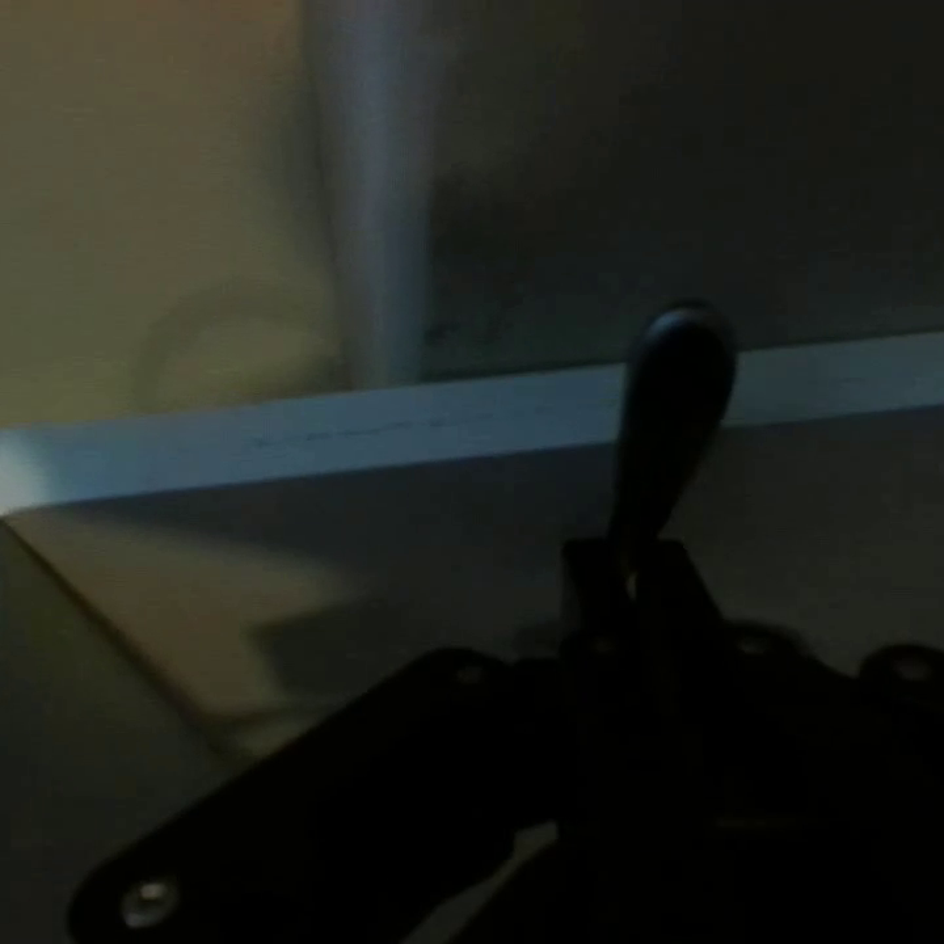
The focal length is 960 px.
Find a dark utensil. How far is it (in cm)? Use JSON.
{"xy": [679, 373], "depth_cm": 11.1}
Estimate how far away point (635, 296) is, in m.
0.133
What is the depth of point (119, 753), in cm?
18.1
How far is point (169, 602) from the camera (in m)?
0.172
